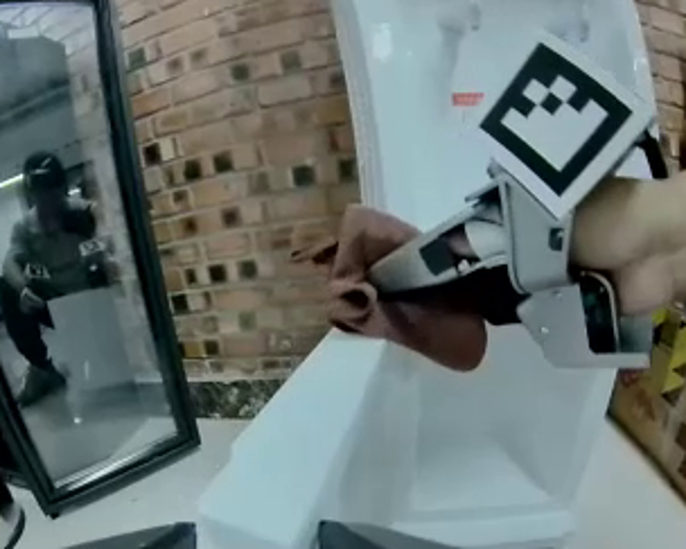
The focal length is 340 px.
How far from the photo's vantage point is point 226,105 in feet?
2.262

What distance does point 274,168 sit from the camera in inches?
28.03

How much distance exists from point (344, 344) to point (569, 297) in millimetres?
136

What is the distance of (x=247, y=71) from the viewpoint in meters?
0.676

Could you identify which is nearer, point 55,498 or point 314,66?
point 55,498

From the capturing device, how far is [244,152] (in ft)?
2.320

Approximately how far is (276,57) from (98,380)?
0.751 m

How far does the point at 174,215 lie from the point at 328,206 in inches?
13.82

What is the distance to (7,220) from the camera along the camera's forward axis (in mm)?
406

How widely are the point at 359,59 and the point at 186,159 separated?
545mm

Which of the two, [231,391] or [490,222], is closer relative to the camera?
[490,222]

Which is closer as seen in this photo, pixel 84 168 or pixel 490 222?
pixel 490 222

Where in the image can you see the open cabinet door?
(292,504)

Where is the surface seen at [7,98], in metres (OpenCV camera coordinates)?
(-0.536, -0.350, 0.398)

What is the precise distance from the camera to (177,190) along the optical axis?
2.374ft

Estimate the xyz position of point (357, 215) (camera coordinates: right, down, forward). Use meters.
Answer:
(0.011, -0.043, 0.257)

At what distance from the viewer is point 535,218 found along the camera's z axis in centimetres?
16.5

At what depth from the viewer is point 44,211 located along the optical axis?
45.7 cm
